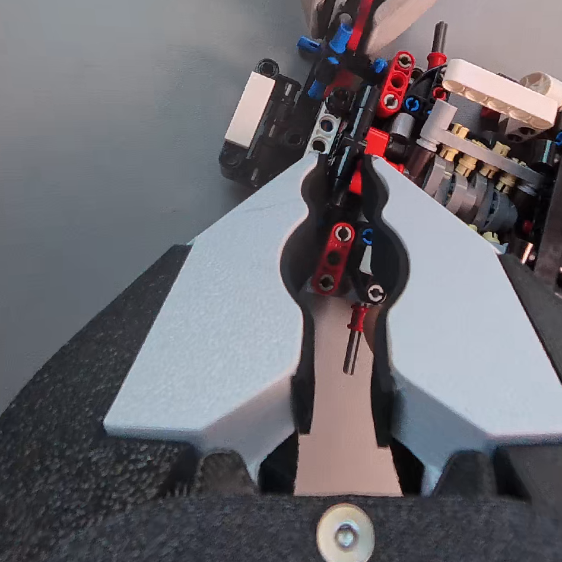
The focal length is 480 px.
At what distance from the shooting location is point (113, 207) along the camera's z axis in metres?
0.168

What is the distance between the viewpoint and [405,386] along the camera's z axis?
0.234ft

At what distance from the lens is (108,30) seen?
0.544ft

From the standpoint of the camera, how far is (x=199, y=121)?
170mm

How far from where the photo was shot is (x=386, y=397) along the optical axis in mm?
77

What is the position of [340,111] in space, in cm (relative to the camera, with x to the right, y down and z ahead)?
(2.0, -5.7, 15.1)

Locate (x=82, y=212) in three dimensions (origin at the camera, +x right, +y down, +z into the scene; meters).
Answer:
(-0.064, -0.024, 0.167)

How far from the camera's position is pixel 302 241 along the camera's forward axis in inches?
3.99

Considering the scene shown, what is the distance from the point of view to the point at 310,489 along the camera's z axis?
0.178 metres

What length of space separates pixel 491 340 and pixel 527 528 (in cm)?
2.9

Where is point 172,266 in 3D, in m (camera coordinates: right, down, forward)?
(-0.020, -0.004, 0.095)

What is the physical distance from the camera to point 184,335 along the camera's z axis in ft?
0.269

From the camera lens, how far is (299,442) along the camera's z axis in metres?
0.176
